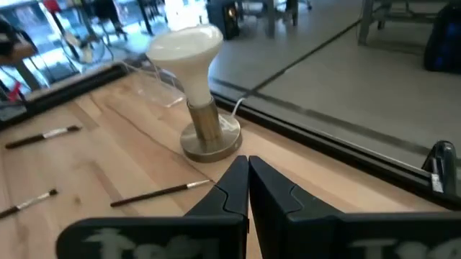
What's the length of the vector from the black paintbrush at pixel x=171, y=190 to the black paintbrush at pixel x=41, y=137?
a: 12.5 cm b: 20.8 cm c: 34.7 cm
c: 34.7 cm
